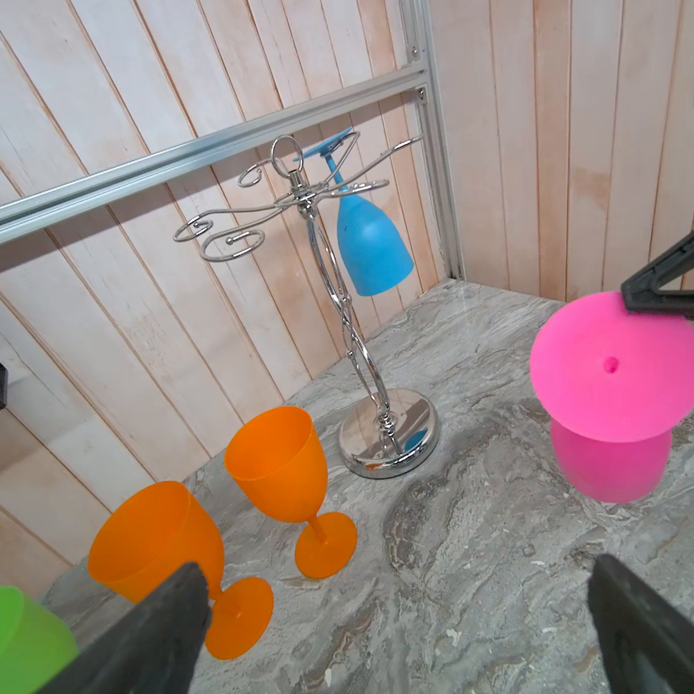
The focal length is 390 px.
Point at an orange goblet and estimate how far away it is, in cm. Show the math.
Location: (267, 444)
Edges: (251, 419), (351, 557)
Size in the image = sqrt((351 - 251)**2 + (557 - 419)**2) = 170 px
Actual size ~ 18.5 cm
Depth = focal length * actual size / size in the image = 390 * 18.5 / 170 = 42.4 cm
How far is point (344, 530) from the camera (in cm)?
45.8
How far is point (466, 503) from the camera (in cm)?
44.9
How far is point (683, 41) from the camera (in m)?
0.484
